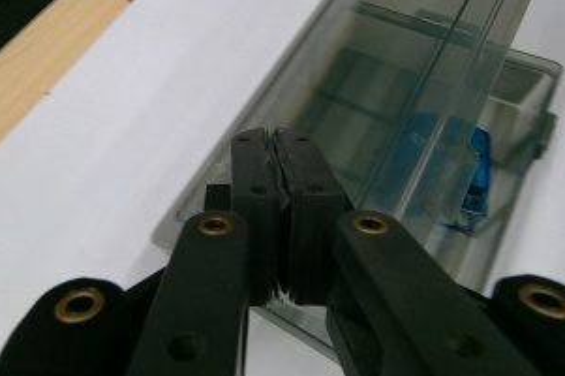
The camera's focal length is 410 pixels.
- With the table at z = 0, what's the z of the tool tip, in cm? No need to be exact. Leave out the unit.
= 13
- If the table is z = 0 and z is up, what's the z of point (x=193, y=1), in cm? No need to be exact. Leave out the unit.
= 0
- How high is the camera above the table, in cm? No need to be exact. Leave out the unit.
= 23
